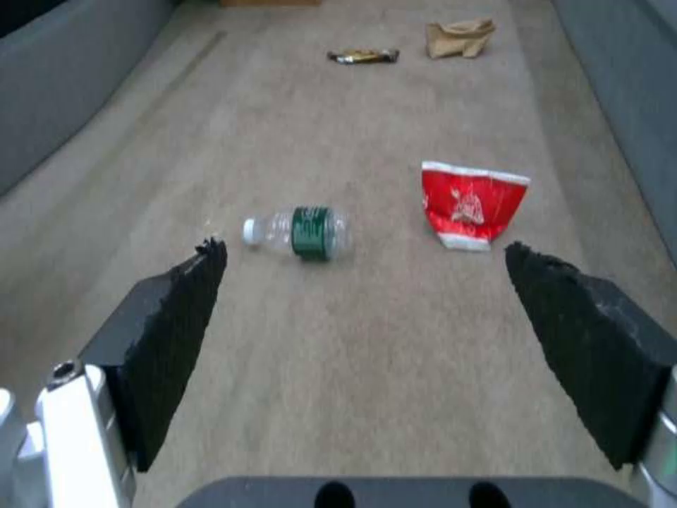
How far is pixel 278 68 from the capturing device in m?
0.994

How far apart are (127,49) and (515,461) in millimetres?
1224

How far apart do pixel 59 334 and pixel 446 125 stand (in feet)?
2.504

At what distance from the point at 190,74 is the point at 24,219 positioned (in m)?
0.514

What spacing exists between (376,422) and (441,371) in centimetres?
9.9

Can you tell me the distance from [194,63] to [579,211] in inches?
41.23

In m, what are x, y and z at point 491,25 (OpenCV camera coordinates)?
(0.409, -0.466, 0.924)

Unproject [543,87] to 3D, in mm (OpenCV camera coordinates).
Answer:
(489, -304, 825)

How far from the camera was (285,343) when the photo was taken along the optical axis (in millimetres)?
477

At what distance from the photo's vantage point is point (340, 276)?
538 millimetres

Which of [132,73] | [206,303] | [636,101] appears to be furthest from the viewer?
[132,73]

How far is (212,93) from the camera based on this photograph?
0.930m

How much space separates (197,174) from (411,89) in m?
0.533

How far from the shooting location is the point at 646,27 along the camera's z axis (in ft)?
1.924

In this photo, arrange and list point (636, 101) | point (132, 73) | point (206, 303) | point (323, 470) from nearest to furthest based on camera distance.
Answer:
point (206, 303), point (323, 470), point (636, 101), point (132, 73)

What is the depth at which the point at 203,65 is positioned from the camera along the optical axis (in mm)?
1037

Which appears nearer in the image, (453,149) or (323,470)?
(323,470)

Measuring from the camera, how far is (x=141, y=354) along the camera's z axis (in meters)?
0.073

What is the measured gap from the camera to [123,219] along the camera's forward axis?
2.143 feet

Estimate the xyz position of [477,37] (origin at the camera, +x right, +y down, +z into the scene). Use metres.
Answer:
(0.375, -0.446, 0.935)

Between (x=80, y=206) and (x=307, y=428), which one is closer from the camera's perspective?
(x=307, y=428)

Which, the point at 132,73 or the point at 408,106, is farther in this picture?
the point at 132,73

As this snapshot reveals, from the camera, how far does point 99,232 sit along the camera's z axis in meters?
0.637
